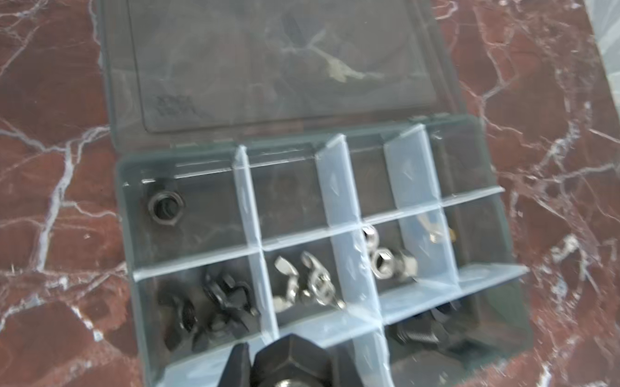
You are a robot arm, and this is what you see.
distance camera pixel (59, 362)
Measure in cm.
That's 19.9cm.
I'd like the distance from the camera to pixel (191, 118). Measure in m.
About 0.245m.
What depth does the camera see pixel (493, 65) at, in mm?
It's roughly 377mm from the lens.
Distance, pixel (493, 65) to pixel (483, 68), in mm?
Estimated: 18mm.
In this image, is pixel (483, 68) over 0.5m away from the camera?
no
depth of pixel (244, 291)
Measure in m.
0.233m, roughly.
